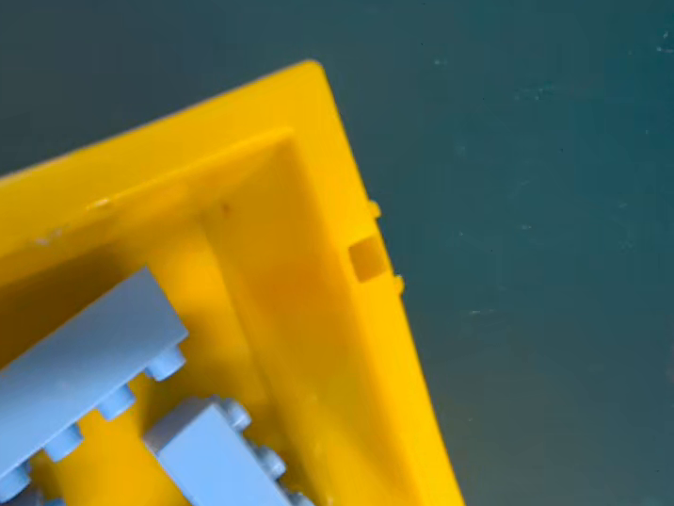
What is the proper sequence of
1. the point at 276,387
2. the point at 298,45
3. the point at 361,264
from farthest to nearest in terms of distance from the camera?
the point at 298,45
the point at 276,387
the point at 361,264

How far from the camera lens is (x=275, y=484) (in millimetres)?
156

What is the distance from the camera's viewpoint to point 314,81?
0.409ft

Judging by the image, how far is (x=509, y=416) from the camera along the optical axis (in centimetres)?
22.8

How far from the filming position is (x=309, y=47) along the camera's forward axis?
208 mm

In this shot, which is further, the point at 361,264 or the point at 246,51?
the point at 246,51

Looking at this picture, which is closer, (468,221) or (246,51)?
(246,51)

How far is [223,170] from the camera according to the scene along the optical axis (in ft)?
0.41

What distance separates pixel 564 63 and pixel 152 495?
0.19 m

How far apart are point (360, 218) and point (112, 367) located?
6.6 cm

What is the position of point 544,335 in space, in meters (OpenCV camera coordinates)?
(0.071, 0.030, 0.236)

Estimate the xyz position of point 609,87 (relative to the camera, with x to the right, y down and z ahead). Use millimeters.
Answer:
(92, -50, 254)

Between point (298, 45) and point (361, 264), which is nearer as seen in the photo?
point (361, 264)

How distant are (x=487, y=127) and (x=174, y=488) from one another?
15.1cm

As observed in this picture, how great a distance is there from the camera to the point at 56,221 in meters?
0.10

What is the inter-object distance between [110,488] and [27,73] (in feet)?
0.36

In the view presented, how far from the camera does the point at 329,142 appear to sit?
0.13m

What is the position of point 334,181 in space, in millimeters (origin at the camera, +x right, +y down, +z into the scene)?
(-2, -11, 125)

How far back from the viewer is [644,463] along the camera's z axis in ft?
0.82

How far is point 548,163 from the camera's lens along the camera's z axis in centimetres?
24.1

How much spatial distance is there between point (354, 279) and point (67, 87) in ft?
0.35

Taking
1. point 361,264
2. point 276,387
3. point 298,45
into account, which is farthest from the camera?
point 298,45

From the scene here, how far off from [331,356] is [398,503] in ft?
0.11
